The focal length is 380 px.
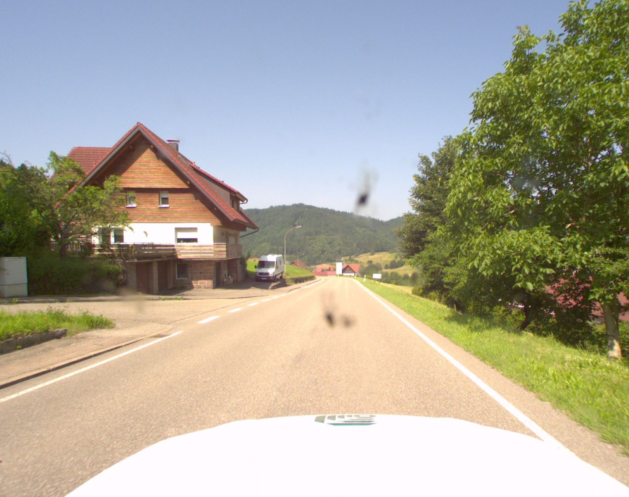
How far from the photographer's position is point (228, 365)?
20.7 ft

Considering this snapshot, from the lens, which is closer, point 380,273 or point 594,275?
point 594,275

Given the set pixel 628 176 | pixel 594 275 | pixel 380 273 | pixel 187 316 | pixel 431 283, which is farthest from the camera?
pixel 380 273

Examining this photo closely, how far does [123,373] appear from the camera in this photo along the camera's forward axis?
604 centimetres

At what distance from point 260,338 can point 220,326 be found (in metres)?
2.65

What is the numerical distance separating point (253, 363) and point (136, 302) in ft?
38.1

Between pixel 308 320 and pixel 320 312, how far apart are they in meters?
2.30

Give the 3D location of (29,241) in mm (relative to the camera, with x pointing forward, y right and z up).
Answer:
(15070, -10703, 212)

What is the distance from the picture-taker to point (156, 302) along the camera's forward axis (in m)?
17.0

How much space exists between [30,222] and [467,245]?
1598 centimetres

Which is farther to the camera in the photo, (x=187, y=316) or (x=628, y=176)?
(x=187, y=316)

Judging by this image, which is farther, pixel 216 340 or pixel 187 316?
pixel 187 316

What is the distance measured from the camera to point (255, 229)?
136ft

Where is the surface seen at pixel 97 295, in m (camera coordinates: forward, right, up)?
(17.63, -9.74, -2.14)

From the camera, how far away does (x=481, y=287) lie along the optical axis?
11.4m

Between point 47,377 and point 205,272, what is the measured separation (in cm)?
2356

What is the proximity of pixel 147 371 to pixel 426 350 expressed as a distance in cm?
488

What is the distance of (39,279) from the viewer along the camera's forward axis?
15.7 metres

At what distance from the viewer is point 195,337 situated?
9.10 metres

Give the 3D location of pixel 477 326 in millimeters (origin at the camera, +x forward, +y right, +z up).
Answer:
(9034, 4094, -1933)

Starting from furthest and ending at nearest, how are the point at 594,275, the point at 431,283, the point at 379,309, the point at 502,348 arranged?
1. the point at 431,283
2. the point at 379,309
3. the point at 594,275
4. the point at 502,348

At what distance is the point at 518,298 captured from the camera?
14.3 meters

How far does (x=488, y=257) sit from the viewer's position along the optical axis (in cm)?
738
